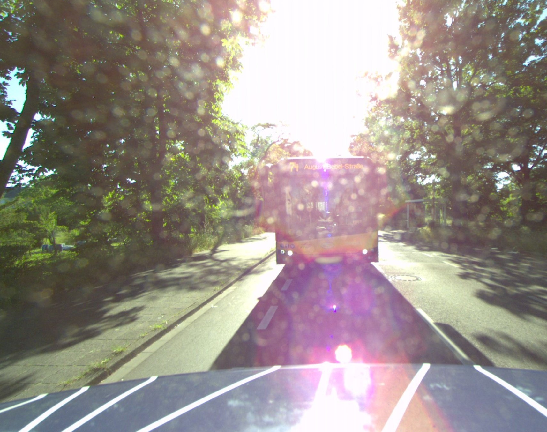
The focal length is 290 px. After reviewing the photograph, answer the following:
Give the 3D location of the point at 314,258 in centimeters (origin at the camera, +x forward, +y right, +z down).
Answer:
(674, 101, 101)

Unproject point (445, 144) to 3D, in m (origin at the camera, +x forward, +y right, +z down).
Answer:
(14.14, 9.25, -3.85)

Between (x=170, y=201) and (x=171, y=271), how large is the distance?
6.90 metres

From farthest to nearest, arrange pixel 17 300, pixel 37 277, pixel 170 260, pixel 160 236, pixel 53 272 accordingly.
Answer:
pixel 160 236, pixel 170 260, pixel 53 272, pixel 37 277, pixel 17 300

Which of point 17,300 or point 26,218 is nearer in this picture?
point 17,300

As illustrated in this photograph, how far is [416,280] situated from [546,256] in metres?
5.74

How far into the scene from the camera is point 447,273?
23.3 ft

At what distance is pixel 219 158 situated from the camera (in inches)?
434

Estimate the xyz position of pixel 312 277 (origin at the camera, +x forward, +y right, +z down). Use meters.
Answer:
(7.45, 1.08, 1.58)

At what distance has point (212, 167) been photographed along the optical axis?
36.4 feet

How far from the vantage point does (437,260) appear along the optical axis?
30.4ft

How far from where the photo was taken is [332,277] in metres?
7.30

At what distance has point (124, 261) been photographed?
853cm

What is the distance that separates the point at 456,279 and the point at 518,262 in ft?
12.5

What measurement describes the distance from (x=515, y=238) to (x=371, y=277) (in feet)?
26.9

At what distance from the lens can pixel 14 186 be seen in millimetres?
7997

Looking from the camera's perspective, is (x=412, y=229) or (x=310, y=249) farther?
(x=412, y=229)

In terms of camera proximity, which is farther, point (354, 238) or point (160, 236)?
point (160, 236)

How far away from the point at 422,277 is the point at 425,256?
3919mm

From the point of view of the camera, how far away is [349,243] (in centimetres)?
668

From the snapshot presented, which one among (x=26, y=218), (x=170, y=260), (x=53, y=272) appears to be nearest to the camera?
(x=53, y=272)

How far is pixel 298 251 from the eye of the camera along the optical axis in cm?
686

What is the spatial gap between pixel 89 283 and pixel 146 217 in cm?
633
